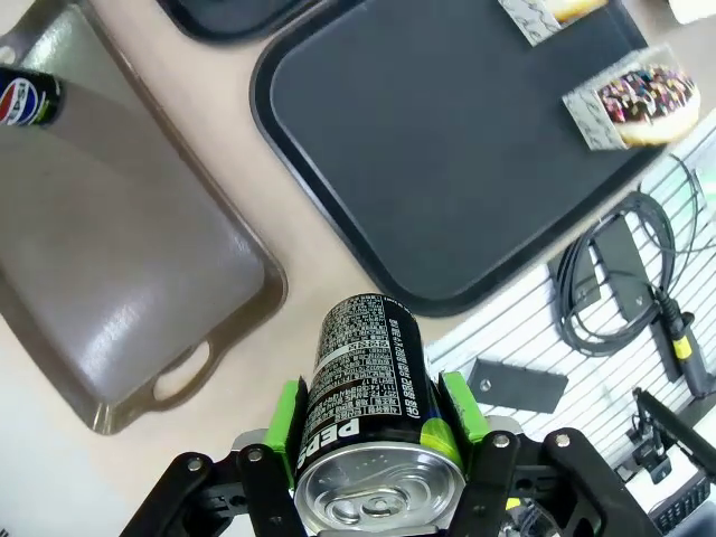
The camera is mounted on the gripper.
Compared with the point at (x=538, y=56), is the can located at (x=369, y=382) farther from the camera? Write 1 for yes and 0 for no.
0
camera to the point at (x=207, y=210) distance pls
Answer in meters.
~0.31 meters
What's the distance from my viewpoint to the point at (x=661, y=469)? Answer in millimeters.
~539 millimeters
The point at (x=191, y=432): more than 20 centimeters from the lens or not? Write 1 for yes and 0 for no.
1
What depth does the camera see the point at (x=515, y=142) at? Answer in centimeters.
~31 centimeters
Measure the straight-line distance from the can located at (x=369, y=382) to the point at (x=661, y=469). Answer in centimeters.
~76 centimeters
